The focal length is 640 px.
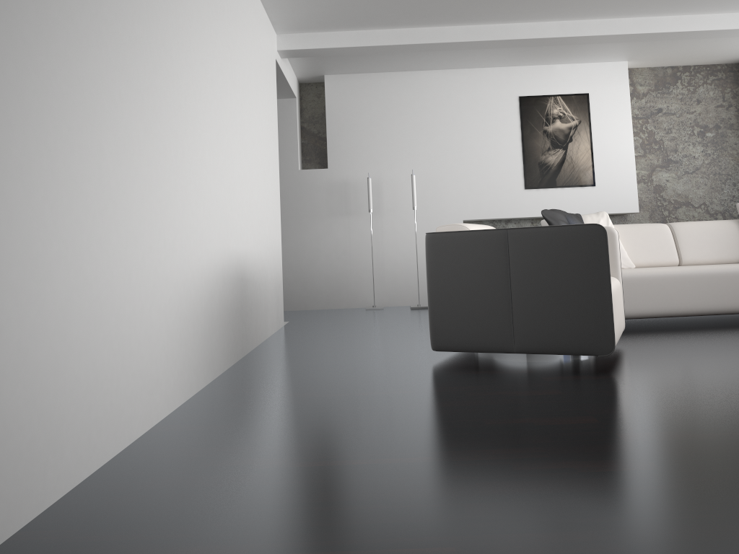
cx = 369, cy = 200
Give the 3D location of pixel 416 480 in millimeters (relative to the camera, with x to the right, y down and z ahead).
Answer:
(117, 693, 1572)

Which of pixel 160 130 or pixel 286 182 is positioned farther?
pixel 286 182

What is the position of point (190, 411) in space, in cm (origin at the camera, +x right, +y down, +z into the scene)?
(-67, 80, 240)

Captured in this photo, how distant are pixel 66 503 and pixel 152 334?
0.76m

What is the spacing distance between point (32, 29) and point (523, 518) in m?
1.57

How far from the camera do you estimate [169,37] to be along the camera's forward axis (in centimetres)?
257

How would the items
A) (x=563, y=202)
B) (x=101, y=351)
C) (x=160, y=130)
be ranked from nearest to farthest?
(x=101, y=351) → (x=160, y=130) → (x=563, y=202)

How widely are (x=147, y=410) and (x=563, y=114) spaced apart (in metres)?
5.66

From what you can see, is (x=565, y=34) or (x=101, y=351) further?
(x=565, y=34)

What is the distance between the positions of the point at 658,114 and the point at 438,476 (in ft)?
21.2

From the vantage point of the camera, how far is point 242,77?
3.98 m

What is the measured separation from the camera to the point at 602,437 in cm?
186

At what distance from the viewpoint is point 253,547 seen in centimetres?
125

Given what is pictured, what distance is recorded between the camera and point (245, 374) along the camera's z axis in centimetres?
311

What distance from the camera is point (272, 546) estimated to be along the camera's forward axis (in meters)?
1.25

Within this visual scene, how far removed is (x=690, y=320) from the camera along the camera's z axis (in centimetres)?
444

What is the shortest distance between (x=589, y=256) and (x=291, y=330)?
2.61 metres

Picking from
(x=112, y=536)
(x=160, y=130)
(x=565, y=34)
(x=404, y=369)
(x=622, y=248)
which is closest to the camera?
(x=112, y=536)

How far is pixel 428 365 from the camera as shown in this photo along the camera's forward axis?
315 cm

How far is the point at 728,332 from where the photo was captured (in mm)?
3819

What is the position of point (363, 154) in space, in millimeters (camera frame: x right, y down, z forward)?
(-65, -499, 6778)

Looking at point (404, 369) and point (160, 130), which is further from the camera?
point (404, 369)

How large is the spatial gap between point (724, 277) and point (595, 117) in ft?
9.56
